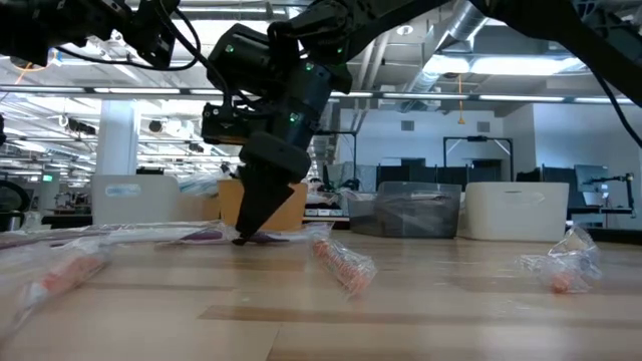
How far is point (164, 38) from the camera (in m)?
0.430
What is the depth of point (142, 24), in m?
0.356
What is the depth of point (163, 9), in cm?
34.1
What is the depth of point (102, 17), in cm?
34.9
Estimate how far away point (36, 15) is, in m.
0.341
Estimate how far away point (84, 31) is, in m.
0.357
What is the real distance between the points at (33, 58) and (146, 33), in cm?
15.4
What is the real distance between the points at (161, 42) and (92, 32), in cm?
7.4
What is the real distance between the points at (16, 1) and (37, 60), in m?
0.063
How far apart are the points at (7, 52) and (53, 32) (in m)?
0.106
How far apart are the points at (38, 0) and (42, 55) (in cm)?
8.0
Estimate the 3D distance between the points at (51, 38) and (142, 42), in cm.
10.6
